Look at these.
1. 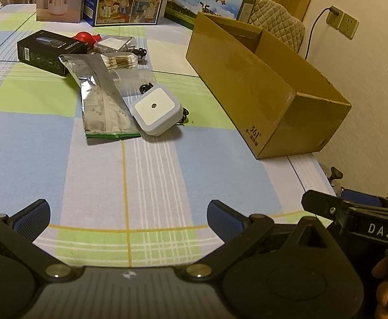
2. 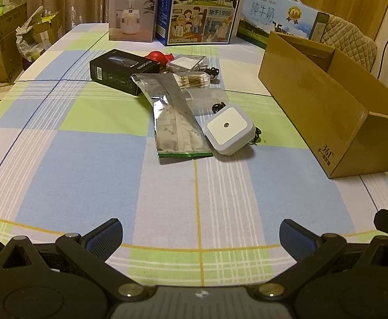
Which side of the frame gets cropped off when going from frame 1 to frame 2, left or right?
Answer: Right
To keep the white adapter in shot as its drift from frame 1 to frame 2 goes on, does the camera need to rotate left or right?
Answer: Right
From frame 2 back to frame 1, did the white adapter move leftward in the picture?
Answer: Yes
